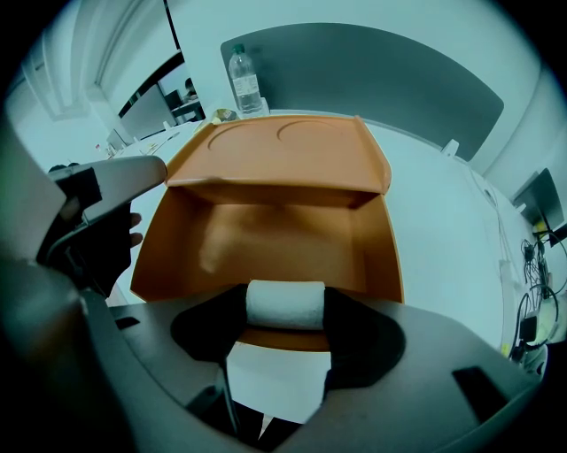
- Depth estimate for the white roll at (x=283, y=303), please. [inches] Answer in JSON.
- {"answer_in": 3.4}
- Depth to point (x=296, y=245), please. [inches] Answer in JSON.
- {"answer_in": 6.0}
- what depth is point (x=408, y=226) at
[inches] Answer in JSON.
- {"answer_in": 6.0}
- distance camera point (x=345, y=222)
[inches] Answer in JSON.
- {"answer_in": 6.2}
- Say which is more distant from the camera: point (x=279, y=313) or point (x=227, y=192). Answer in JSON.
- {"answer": "point (x=227, y=192)"}
